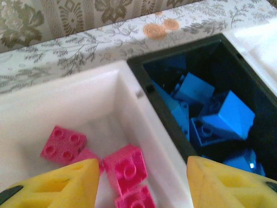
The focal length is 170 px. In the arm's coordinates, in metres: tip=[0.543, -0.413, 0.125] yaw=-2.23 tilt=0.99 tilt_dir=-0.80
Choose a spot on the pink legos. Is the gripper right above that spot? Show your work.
Pink legos: pixel (126, 166)
Spot straight below the gripper: (128, 178)
Offset right in the picture ~ -0.003 m
Offset up in the picture ~ 0.009 m
Picture right, in the arm's axes = (cos(yaw), sin(yaw)) = (cos(-2.23), sin(-2.23)) = (-0.612, -0.790)
Picture up, in the arm's axes = (-sin(yaw), cos(yaw)) = (0.790, -0.612)
Move = offset right * picture right + offset up * picture up = -0.003 * (-0.612, -0.790) + 0.009 * (0.790, -0.612) = (0.009, -0.003) m
New position = tip + move = (0.543, -0.413) + (0.009, -0.003) = (0.552, -0.416) m
Length of the move = sqrt(0.009**2 + (-0.003)**2) = 0.009 m
Lined up (within 0.02 m)? 0.009 < 0.02, so yes
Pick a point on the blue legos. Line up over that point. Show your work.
Blue legos: pixel (225, 112)
Spot straight below the gripper: (128, 178)
Offset right in the picture ~ 0.088 m
Offset up in the picture ~ 0.055 m
Picture right, in the arm's axes = (cos(yaw), sin(yaw)) = (cos(-2.23), sin(-2.23)) = (-0.612, -0.790)
Picture up, in the arm's axes = (-sin(yaw), cos(yaw)) = (0.790, -0.612)
Move = offset right * picture right + offset up * picture up = 0.088 * (-0.612, -0.790) + 0.055 * (0.790, -0.612) = (-0.010, -0.103) m
New position = tip + move = (0.543, -0.413) + (-0.010, -0.103) = (0.533, -0.516) m
Length of the move = sqrt((-0.010)**2 + (-0.103)**2) = 0.103 m
Lined up before moving (within 0.02 m)? 0.103 >= 0.02, so no
